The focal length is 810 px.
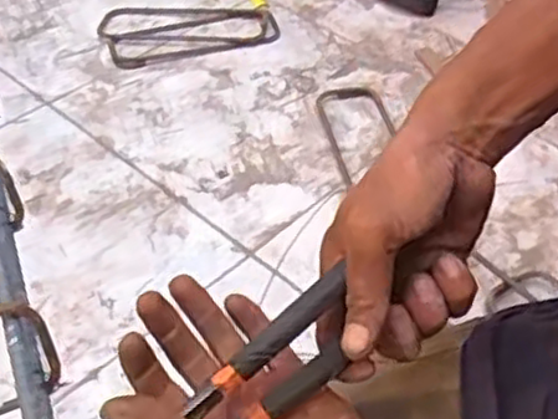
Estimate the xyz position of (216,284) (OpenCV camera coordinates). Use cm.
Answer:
(-6.7, 8.0, 89.8)

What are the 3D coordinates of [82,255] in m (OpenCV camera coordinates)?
(-0.219, 0.050, 0.929)

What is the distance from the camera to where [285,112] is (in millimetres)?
1103

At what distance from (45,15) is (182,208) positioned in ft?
1.610

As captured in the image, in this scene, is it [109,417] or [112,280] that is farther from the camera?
[112,280]

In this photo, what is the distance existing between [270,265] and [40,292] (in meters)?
0.247

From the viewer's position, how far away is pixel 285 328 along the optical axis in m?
0.426

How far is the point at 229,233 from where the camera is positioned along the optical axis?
37.47 inches

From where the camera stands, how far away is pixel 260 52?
1.201 metres

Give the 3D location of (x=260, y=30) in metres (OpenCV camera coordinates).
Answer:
(-0.029, -0.275, 1.231)

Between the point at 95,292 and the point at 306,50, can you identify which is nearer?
the point at 95,292

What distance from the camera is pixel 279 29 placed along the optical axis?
124.2cm

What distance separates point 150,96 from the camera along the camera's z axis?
3.713ft

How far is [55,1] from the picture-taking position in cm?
131.1

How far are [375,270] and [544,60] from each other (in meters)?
0.145

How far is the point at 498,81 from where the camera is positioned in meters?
0.426

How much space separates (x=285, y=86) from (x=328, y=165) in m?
0.176

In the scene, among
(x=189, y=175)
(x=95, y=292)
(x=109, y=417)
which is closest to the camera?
(x=109, y=417)

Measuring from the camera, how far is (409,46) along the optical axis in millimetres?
1206

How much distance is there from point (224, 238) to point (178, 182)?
112 millimetres

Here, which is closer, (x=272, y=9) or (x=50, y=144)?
(x=50, y=144)

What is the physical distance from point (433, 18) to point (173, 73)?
1.390 feet

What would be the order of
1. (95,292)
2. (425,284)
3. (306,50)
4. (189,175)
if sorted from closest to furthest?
1. (425,284)
2. (95,292)
3. (189,175)
4. (306,50)
